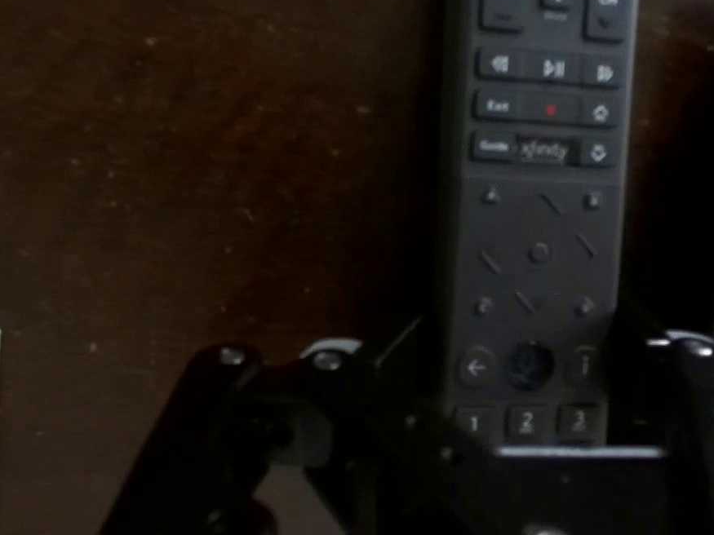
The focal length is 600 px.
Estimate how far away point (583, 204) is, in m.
0.140
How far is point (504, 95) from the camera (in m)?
0.135
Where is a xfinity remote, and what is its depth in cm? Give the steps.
Position in the image: (541, 2)
Endpoints: (440, 191), (623, 198)
Size in the image = √((623 - 440)² + (198 - 191)²) = 183 px
True size ≈ 4.4 cm
Depth = focal length · true size / size in the image = 600 · 4.4 / 183 = 14.4 cm
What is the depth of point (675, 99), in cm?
16.7
